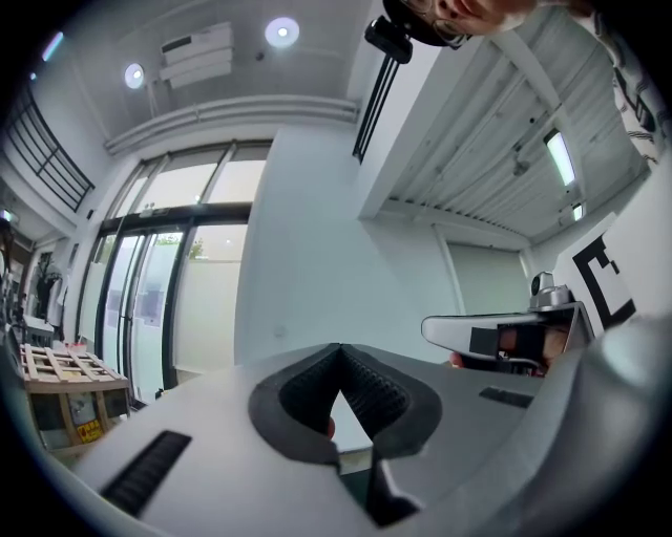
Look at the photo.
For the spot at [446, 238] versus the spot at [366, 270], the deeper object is the spot at [446, 238].
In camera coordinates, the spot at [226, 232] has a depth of 1.7 metres.
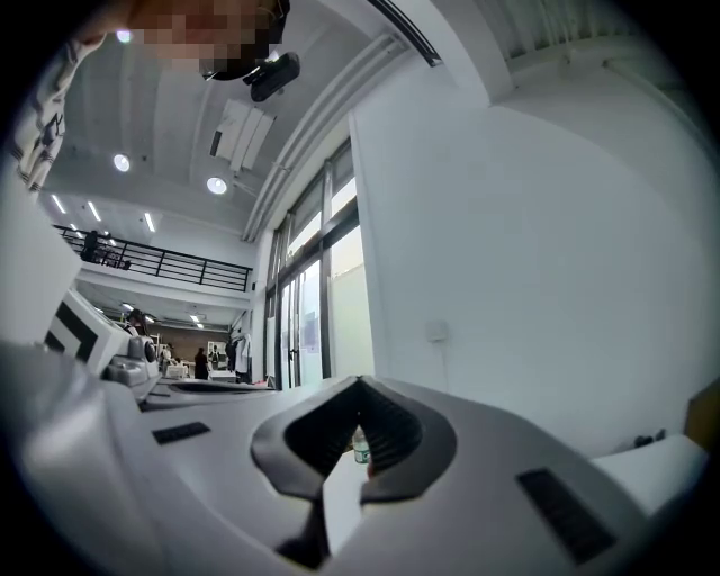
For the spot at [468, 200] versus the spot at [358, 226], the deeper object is the spot at [358, 226].
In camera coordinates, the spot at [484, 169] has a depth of 0.6 metres.
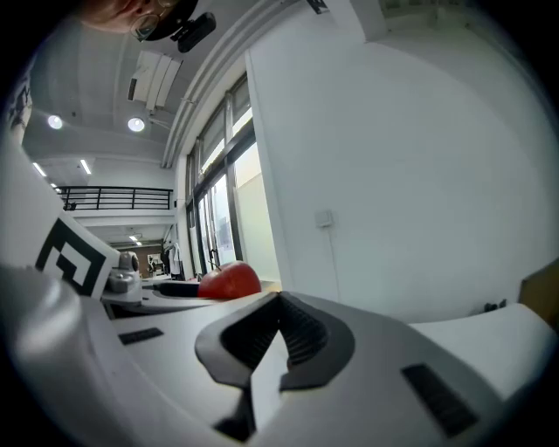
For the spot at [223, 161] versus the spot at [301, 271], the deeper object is the spot at [223, 161].
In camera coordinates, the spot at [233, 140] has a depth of 1.6 metres.
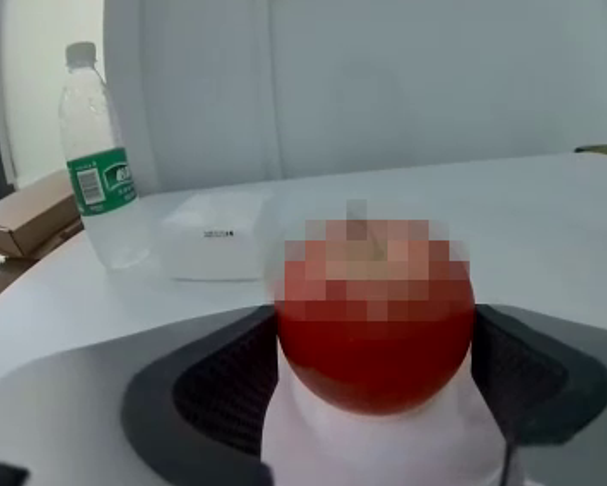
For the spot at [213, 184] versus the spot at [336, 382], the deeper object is the spot at [213, 184].
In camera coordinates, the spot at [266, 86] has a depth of 0.5 metres.
